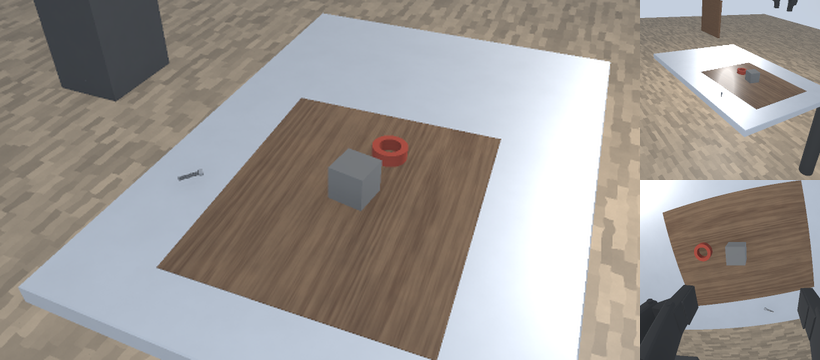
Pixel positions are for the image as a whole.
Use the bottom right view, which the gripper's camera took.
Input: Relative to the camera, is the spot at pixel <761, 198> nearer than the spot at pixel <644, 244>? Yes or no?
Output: yes
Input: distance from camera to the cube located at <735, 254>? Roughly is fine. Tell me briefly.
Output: About 423 mm.
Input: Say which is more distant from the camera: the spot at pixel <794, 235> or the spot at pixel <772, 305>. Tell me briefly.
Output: The spot at pixel <772, 305> is the more distant one.
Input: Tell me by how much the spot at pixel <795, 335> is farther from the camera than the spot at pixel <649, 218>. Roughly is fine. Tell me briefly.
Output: Approximately 886 mm.
